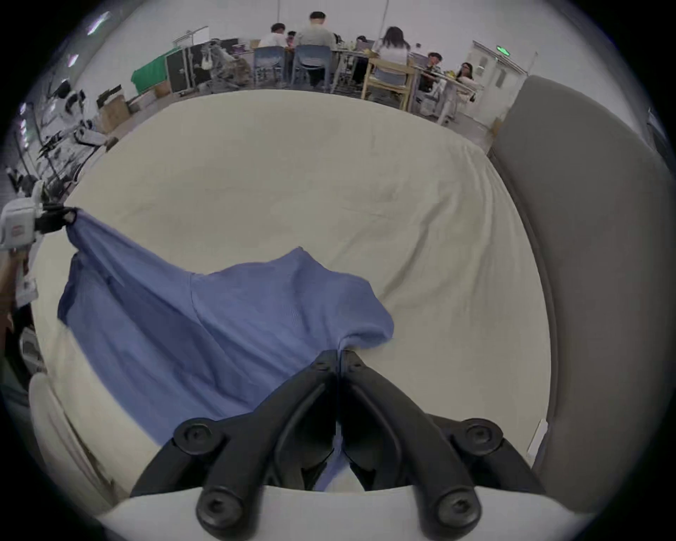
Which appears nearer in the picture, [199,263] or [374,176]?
[199,263]

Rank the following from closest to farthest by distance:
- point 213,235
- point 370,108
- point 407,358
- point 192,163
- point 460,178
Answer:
point 407,358 → point 213,235 → point 192,163 → point 460,178 → point 370,108

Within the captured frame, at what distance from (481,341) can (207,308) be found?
0.383 meters

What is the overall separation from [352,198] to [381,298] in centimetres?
19.3

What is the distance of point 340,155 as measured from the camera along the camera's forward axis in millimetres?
423

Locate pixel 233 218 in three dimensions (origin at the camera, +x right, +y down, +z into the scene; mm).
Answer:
(-176, -89, 301)

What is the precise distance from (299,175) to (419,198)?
0.824ft

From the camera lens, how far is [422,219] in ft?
1.150

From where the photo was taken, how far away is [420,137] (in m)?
0.569

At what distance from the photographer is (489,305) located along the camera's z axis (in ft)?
0.931

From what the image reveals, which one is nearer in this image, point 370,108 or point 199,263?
point 199,263

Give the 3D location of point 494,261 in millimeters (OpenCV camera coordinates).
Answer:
(324, -19, 333)

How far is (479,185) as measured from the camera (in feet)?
1.540

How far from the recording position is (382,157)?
1.456 ft

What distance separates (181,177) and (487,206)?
2.542 ft

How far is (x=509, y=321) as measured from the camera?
27.4 cm

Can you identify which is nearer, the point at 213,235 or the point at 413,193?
the point at 213,235

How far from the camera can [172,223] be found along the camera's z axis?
11.12 inches

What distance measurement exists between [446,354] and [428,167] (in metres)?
0.464

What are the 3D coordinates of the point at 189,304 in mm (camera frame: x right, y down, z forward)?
(-171, 39, 189)

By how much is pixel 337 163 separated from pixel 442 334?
391 millimetres

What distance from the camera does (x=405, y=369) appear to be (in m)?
0.227

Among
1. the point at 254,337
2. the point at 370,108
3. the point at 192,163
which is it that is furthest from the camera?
the point at 370,108
